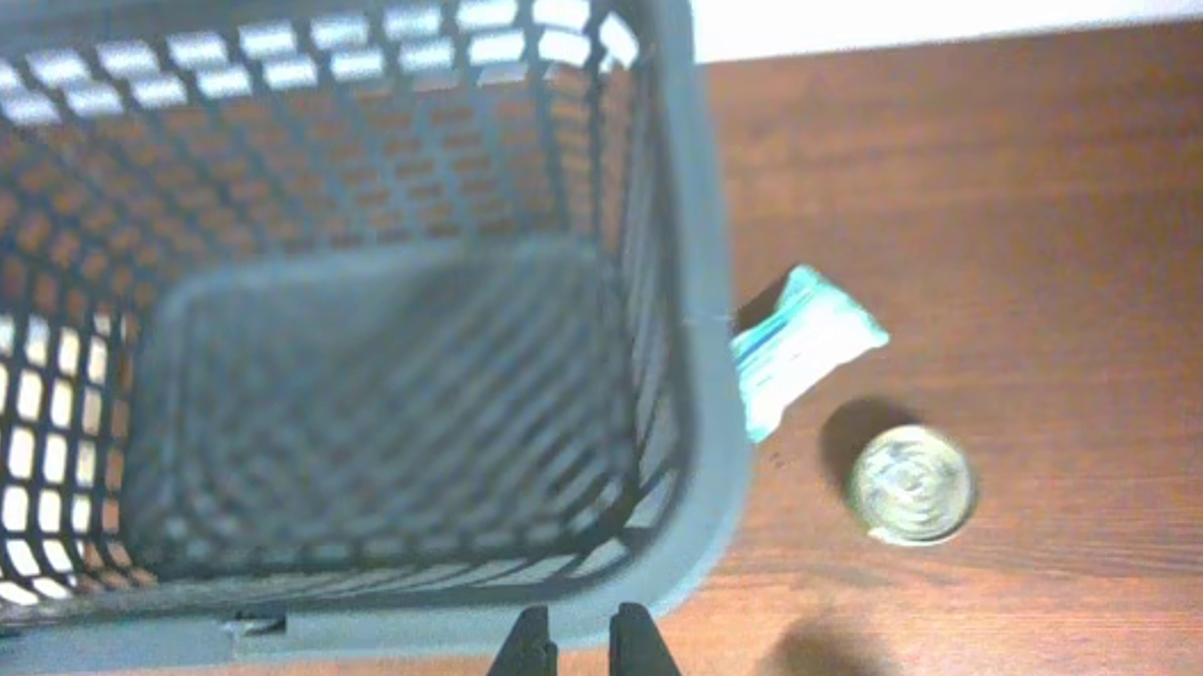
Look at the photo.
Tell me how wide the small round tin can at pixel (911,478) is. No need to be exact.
Approximately 3 inches.
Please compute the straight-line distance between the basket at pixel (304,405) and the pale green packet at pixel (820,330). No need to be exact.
roughly 14 inches
